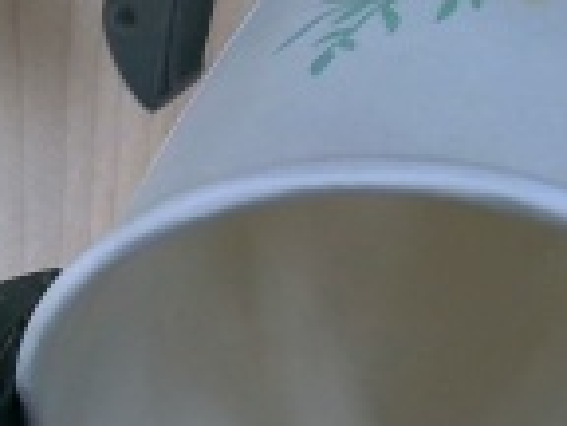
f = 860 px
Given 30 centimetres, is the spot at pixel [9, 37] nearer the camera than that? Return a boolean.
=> true
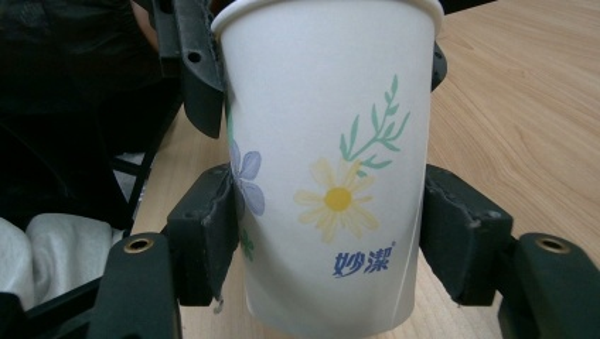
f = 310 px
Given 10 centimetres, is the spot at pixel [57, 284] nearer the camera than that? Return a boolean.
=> false
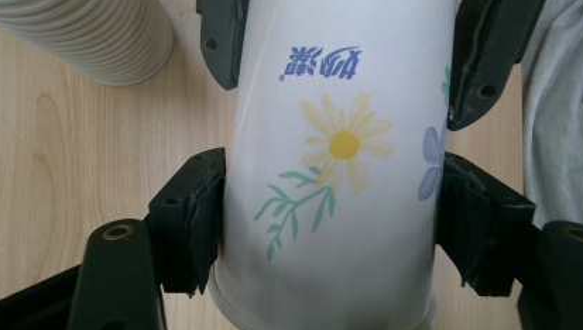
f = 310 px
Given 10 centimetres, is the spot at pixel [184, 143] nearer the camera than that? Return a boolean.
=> false
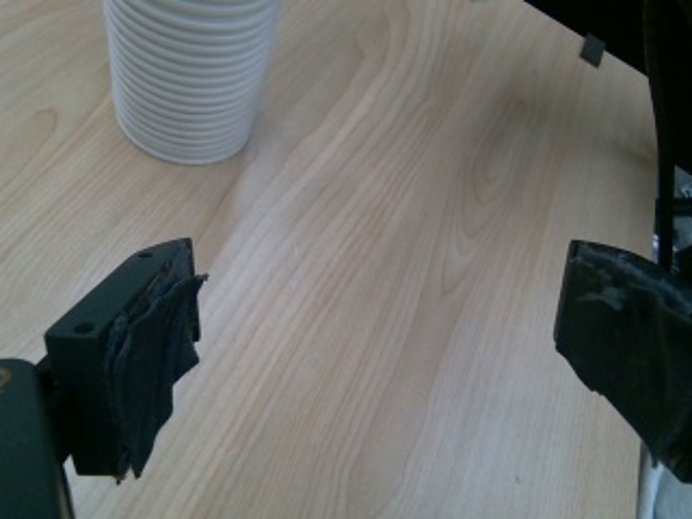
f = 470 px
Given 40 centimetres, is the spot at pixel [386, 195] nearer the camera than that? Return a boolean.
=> true
